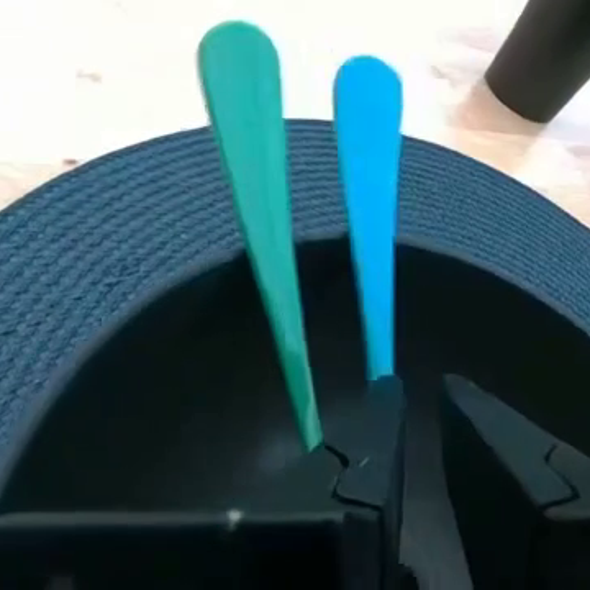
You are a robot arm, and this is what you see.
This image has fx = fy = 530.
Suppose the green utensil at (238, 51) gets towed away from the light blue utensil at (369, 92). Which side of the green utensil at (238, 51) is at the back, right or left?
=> right
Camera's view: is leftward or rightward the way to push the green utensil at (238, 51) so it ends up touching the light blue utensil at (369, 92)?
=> rightward
